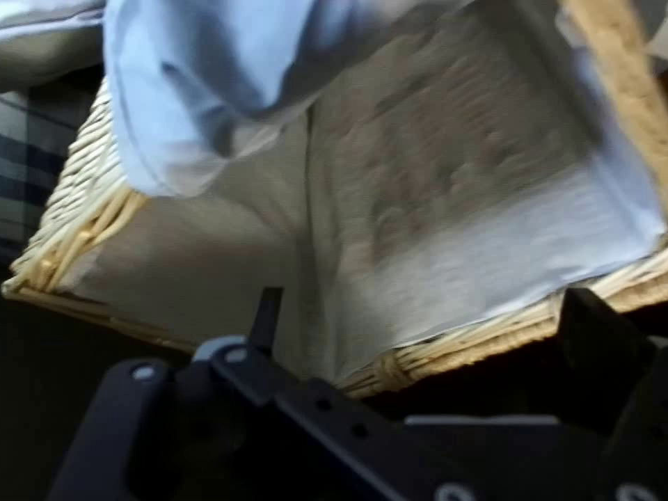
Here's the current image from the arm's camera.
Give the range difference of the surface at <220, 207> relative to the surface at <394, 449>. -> 43.6 centimetres
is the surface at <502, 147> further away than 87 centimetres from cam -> no
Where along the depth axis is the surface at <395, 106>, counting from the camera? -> 58.9 centimetres
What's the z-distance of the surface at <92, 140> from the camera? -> 39.1 centimetres
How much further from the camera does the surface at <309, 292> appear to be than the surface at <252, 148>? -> 30.8 centimetres
